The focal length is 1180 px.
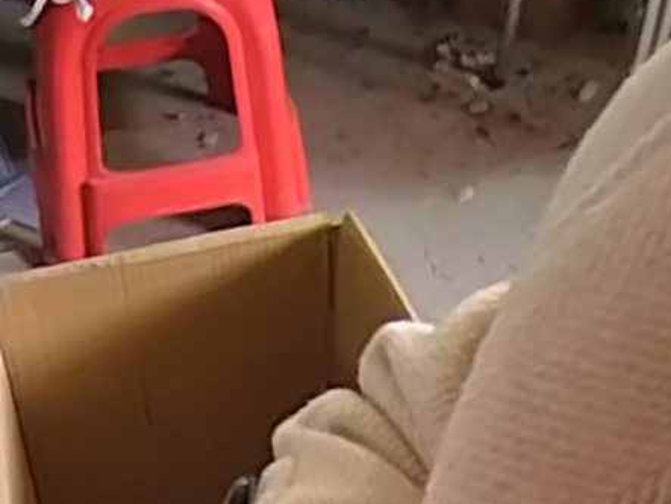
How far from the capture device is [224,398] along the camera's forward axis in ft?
3.514

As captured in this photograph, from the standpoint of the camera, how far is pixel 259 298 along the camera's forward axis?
1009 millimetres

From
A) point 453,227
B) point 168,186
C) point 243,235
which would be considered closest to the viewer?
point 243,235

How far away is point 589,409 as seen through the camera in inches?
9.78

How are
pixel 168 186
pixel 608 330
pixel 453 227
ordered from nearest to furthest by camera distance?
pixel 608 330 < pixel 168 186 < pixel 453 227

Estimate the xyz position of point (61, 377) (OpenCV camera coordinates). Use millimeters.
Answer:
(-233, 107, 982)

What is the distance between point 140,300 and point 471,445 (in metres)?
0.723

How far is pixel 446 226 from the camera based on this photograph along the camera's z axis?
69.54 inches

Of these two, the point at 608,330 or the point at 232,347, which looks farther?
the point at 232,347

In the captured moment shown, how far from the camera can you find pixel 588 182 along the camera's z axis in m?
0.268

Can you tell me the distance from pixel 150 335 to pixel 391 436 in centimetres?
62.5

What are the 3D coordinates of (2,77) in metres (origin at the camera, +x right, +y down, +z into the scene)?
(-0.601, -0.316, 2.080)

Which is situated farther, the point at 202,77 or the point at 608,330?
the point at 202,77

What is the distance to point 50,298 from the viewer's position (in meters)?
0.925

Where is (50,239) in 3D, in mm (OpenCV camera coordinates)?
(-431, -19, 1753)

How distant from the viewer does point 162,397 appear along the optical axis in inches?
41.12

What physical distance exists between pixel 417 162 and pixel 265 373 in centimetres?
85.4

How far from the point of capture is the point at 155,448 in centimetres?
107.2

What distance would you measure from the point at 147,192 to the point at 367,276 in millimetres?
617

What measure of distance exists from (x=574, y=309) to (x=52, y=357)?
2.527 ft

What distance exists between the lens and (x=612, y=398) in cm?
24.6

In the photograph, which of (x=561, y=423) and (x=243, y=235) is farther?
(x=243, y=235)

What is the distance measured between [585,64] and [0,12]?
1.096 meters
